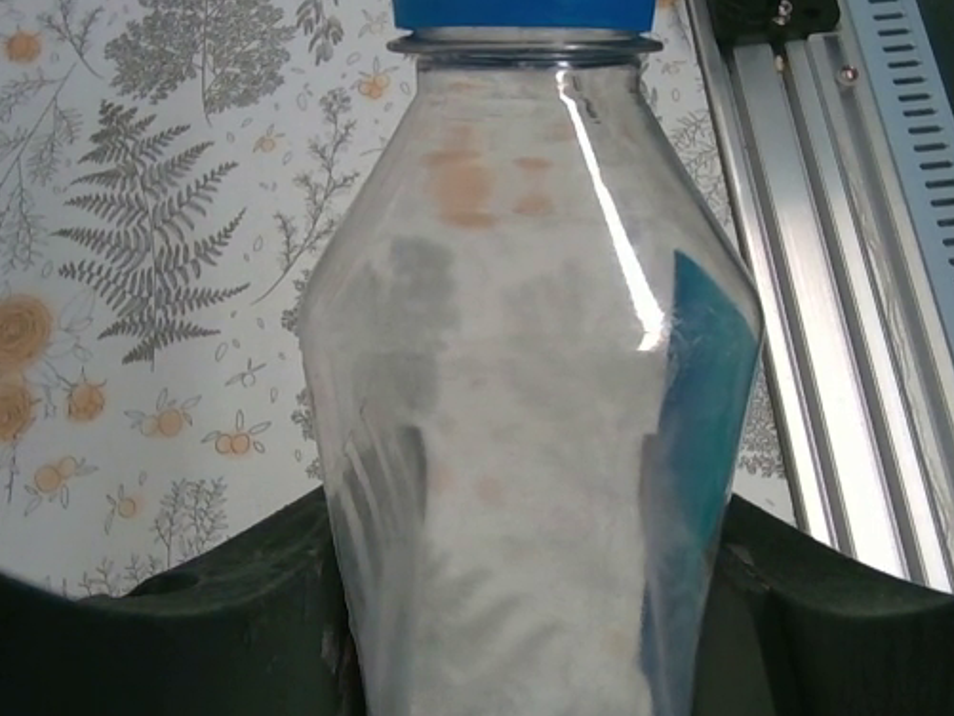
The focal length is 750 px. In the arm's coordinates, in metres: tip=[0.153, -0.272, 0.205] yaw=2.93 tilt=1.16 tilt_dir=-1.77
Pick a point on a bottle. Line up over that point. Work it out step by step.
Bottle: at (530, 320)
Spot straight below the gripper: (532, 445)
Offset right in the image ≈ 0.002 m
Offset up in the image ≈ -0.002 m
Image right, in the arm's axes = (cos(yaw), sin(yaw)) = (cos(2.93), sin(2.93)) = (-0.978, 0.210)
Image up, in the arm's axes = (-sin(yaw), cos(yaw)) = (-0.210, -0.978)
Move = offset right × image right + offset up × image up = 0.002 × (-0.978, 0.210) + (-0.002) × (-0.210, -0.978) = (-0.002, 0.002) m
New position = tip + move = (0.153, -0.272) + (-0.002, 0.002) = (0.151, -0.270) m
Distance to move = √((-0.002)² + 0.002²) = 0.003 m
Already lined up (within 0.02 m)? 0.003 < 0.02, so yes
